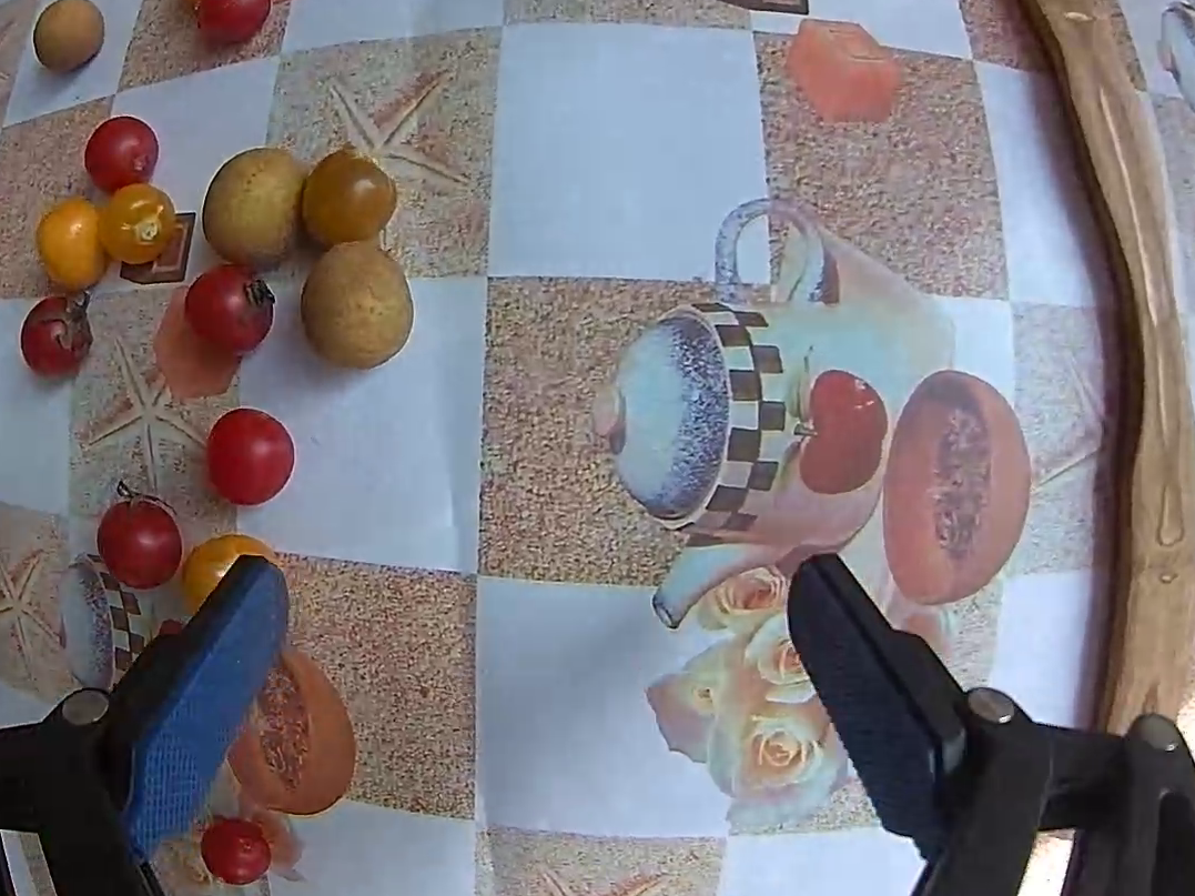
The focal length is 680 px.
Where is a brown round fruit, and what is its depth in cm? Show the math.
Position in the image: (358, 295)
Edge pixels: (357, 242), (357, 368)
Span in the image = 368 - 242 = 126 px
True span ~ 2.6 cm
Depth = focal length * true span / span in the image = 680 * 2.6 / 126 = 14.0 cm
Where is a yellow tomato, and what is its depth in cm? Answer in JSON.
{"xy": [68, 244], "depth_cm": 15.1}
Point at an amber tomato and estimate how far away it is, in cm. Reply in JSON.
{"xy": [137, 220], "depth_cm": 15.1}
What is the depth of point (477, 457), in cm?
15.1
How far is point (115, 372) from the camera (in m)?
0.167
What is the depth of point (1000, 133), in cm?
13.8
